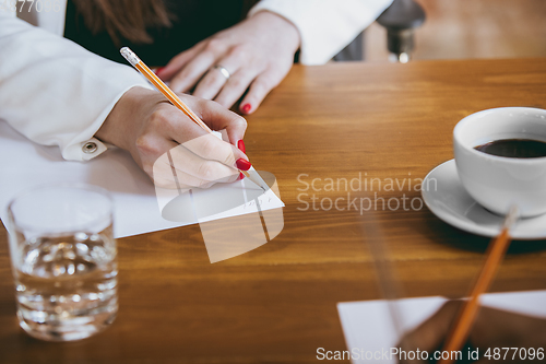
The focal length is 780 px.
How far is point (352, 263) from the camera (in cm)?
60.6
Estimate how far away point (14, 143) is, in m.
0.796
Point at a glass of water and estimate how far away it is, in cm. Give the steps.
Location: (63, 260)
Endpoints: (59, 184), (68, 340)
Apparent size = sqrt((68 - 59)^2 + (340 - 184)^2) = 156 px
Actual size: about 10.8 cm
Depth = focal length * actual size / apparent size = 780 * 10.8 / 156 = 54.0 cm
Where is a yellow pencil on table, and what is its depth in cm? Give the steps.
Location: (479, 288)
Endpoints: (444, 363), (517, 208)
Apparent size = sqrt((517 - 444)^2 + (363 - 208)^2) = 171 px
Actual size: about 10.3 cm
Depth = focal length * actual size / apparent size = 780 * 10.3 / 171 = 47.0 cm
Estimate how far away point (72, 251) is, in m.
0.557
